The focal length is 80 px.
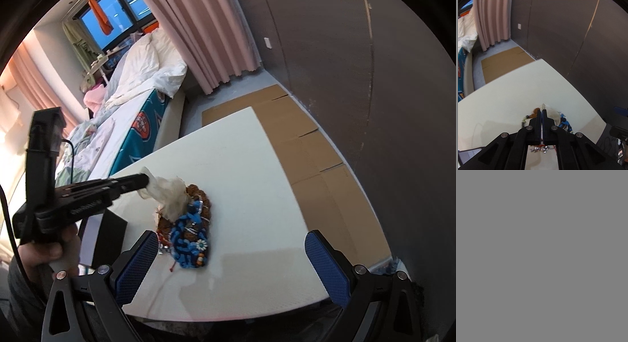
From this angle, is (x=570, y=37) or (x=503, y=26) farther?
(x=503, y=26)

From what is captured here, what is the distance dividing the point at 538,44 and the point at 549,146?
96.0 centimetres

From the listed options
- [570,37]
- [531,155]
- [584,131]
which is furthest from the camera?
[570,37]

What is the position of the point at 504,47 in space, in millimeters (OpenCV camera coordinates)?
(-671, -671, 1195)

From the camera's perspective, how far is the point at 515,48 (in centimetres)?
120.2

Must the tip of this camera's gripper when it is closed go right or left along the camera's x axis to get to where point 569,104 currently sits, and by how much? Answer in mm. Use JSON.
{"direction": "right", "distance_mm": 81}

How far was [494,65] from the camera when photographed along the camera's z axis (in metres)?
0.898

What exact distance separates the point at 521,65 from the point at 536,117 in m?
0.949

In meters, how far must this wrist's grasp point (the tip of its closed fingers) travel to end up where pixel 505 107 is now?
0.117

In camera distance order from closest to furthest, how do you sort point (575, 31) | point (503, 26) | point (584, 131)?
point (584, 131), point (575, 31), point (503, 26)

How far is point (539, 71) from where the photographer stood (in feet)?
0.935

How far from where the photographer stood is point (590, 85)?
1.859 feet

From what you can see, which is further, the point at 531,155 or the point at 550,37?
the point at 550,37

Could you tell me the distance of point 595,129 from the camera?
178 mm

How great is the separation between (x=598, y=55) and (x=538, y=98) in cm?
49.3

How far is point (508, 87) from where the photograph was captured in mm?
230

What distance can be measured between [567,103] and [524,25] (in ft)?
3.743

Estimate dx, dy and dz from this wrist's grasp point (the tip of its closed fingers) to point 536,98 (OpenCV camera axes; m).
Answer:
(-0.015, -0.007, 0.096)

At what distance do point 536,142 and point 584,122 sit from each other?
193 mm

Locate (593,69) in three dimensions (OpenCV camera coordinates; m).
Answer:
(0.364, -0.121, 0.499)

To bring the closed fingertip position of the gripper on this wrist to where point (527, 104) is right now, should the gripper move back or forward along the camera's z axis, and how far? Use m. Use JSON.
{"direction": "forward", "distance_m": 0.082}

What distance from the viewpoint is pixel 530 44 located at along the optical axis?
3.250 ft

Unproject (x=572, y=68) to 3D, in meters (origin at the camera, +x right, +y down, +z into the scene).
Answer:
(0.255, -0.146, 0.653)

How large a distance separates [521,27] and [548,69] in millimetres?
1085

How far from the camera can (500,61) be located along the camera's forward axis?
0.963 m

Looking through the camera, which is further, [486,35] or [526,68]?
[486,35]

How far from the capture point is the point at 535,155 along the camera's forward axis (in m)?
0.130
